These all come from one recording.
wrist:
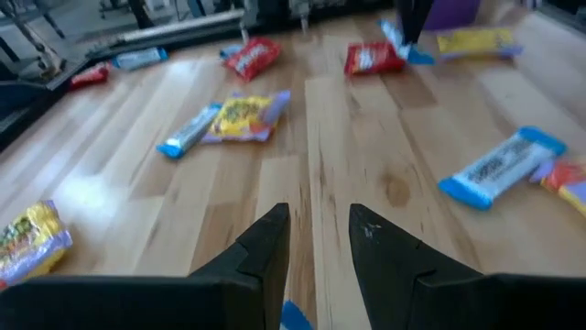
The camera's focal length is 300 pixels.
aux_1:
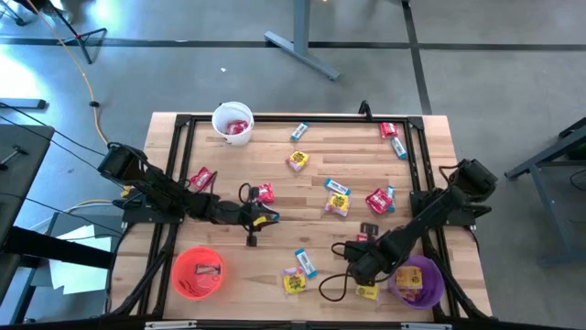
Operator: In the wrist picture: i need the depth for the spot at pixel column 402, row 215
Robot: Measured from the camera, the spot at pixel column 402, row 215 is 207 mm away.
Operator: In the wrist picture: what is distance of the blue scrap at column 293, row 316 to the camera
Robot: The blue scrap at column 293, row 316 appears at a camera distance of 155 mm.
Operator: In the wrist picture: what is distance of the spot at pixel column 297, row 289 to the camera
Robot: The camera is separated from the spot at pixel column 297, row 289 by 182 mm.
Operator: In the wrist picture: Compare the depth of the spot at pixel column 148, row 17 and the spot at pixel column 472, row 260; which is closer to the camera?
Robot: Between the spot at pixel column 148, row 17 and the spot at pixel column 472, row 260, the lens is nearest to the spot at pixel column 472, row 260.
